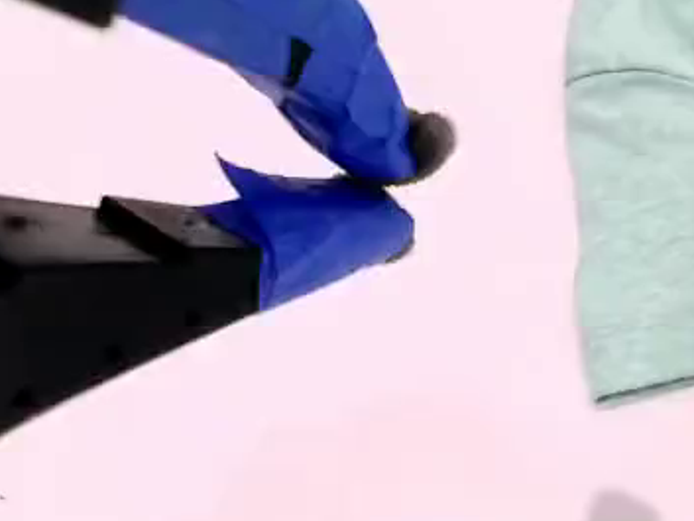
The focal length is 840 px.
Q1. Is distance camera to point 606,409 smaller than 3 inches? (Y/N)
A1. N.

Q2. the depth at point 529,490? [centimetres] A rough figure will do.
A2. Roughly 17 centimetres from the viewpoint.

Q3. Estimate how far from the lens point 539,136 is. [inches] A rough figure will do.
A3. The depth is 8 inches.

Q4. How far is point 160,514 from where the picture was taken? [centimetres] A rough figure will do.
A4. Maybe 25 centimetres.

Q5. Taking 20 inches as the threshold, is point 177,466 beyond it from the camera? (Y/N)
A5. N.

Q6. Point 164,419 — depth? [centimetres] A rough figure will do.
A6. I'd say 27 centimetres.

